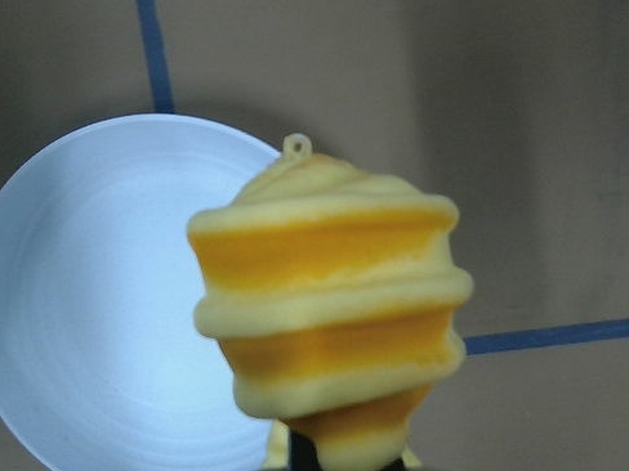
Looking at this photo, what's the depth of the surface at 303,13?
=> 28.8 cm
If I'm looking through this camera, how far away is the surface at 150,228?
=> 30.6 cm
For this image, determine the depth of the surface at 110,30.
=> 29.1 cm
